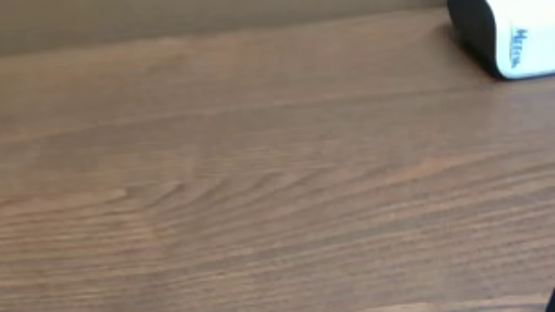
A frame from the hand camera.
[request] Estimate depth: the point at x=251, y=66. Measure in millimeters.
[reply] around 540 millimeters
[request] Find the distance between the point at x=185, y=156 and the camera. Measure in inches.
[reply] around 16.9 inches
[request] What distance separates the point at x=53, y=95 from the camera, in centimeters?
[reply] around 51.8 centimeters
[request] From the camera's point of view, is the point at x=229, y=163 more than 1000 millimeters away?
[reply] no
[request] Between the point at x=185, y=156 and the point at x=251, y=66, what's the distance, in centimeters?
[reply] around 14.4 centimeters
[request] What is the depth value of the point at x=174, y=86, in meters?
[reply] around 0.520 meters
